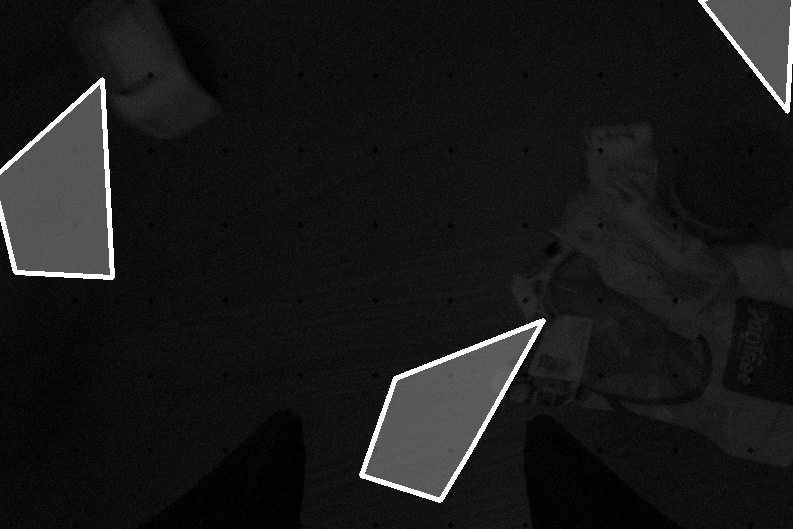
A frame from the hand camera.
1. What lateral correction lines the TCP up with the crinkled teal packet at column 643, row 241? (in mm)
right: 153 mm
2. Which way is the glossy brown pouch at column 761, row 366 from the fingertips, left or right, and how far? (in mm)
right: 233 mm
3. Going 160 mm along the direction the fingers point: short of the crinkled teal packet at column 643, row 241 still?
yep
